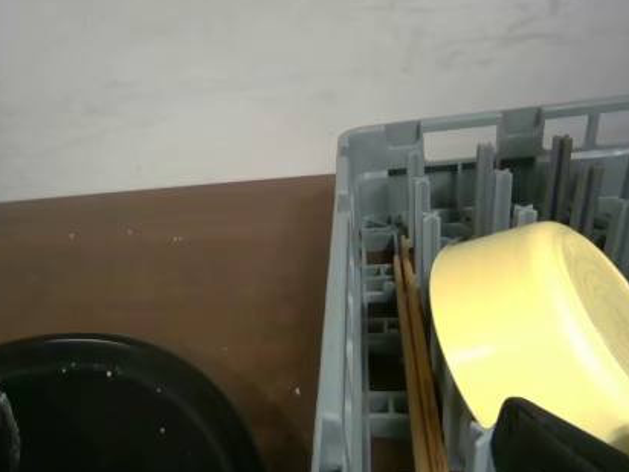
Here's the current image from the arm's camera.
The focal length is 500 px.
- What forward advance puts the fingertips level with the yellow bowl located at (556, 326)?
- 84 millimeters.
- Tell me the sideways offset of the yellow bowl relative to the end effector.
- 116 millimeters right.
